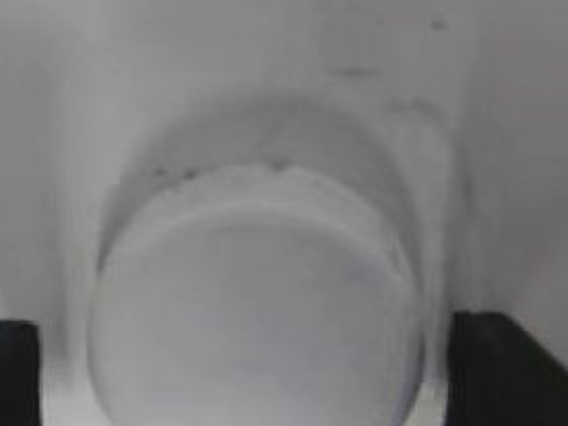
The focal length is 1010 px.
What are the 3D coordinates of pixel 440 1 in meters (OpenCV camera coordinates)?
(0.016, -0.022, 0.106)

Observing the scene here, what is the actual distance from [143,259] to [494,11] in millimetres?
45

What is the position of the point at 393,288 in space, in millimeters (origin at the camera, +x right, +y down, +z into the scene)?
(12, 8, 110)

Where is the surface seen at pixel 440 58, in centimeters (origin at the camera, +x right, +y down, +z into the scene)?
(1.7, -1.6, 10.8)

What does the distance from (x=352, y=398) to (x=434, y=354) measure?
14 millimetres

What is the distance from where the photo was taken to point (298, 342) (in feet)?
0.37

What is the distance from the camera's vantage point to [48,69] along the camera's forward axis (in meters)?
0.11

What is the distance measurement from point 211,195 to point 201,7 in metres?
0.02

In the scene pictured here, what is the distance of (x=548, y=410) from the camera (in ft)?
0.31

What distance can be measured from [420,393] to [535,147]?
0.111 feet

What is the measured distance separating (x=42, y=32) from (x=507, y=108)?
51 millimetres

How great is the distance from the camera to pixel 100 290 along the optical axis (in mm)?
112

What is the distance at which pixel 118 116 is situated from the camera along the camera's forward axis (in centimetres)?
11.2

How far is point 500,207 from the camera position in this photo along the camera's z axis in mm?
115

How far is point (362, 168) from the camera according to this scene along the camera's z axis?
113 mm

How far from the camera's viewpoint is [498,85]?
109 millimetres

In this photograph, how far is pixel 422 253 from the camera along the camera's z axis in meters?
0.12
